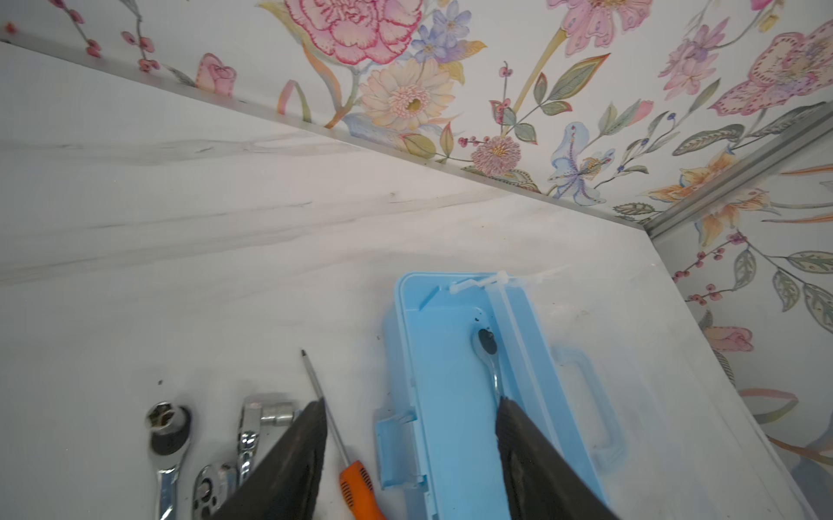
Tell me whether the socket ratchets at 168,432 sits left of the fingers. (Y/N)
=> Y
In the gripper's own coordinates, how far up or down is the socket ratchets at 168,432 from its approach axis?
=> down by 10 centimeters
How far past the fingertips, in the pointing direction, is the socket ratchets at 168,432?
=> 7 centimeters
